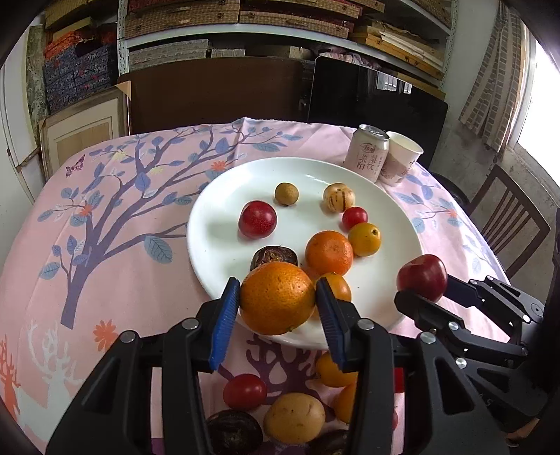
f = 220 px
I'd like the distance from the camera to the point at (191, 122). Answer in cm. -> About 86.8 cm from the camera.
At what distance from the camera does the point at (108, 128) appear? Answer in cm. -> 68.7 cm.
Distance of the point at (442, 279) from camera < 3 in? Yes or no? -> No.
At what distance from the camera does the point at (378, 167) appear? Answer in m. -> Depth: 0.310 m.
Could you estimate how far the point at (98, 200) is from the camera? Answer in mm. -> Looks like 243 mm.
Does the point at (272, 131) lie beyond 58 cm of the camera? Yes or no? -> No.
